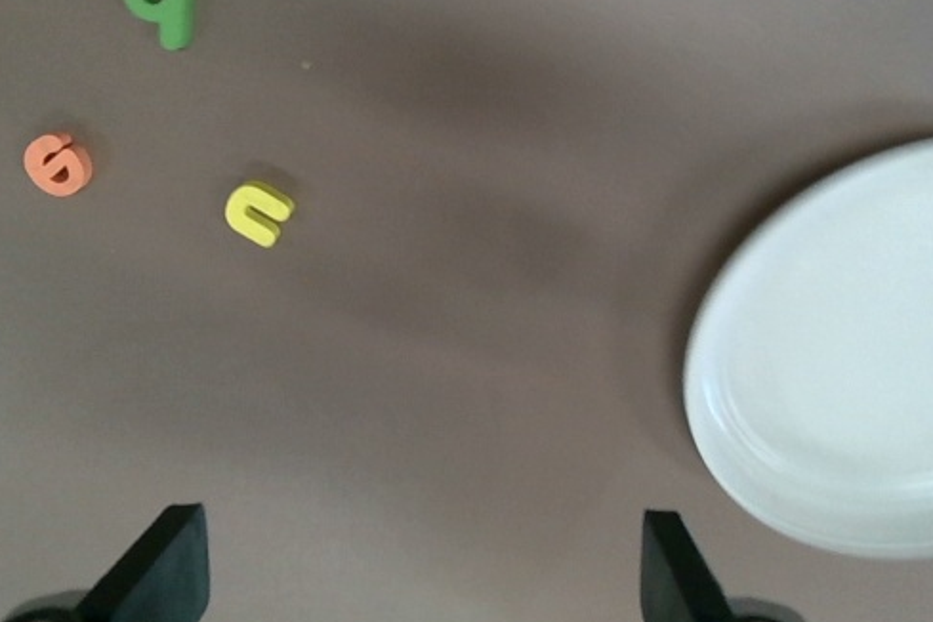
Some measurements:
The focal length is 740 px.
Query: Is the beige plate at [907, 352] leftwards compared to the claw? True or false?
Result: False.
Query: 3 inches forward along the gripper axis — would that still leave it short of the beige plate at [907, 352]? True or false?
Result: True.
